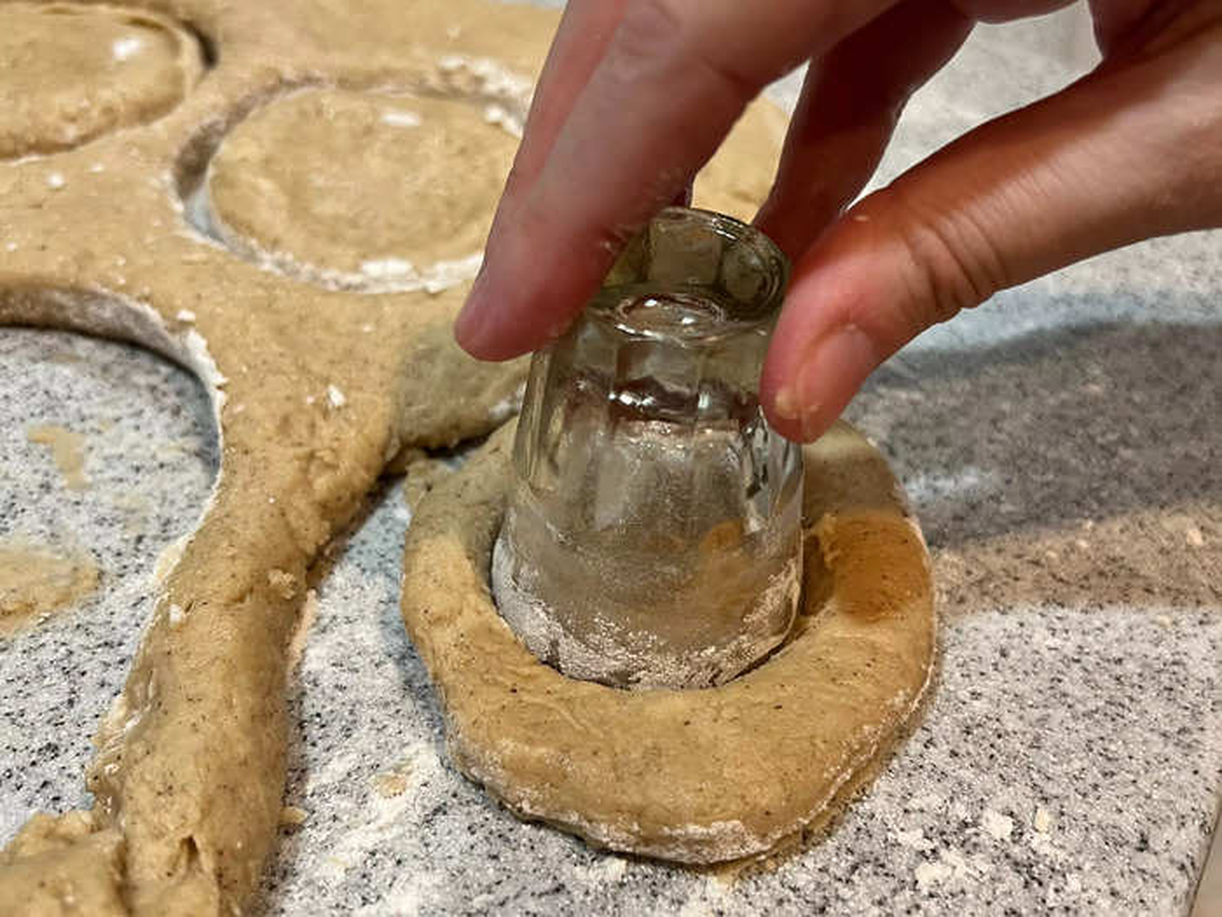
Between point column 299, row 732 and the clear glass at column 657, row 470, the distance is 73 millimeters.
Measured from the camera, the circular dough cutout at column 685, row 737 is 242 millimeters away.
The circular dough cutout at column 685, row 737 lies at a distance from point column 1008, row 175 of about 94 millimeters.
Comparing point column 620, row 220 with the clear glass at column 657, row 470, the object at greater depth is the clear glass at column 657, row 470.
The camera sees point column 472, row 680 at a depth of 251 millimeters.
Between point column 299, row 732 and point column 1008, row 175, the one that lies farther from the camera is point column 299, row 732.
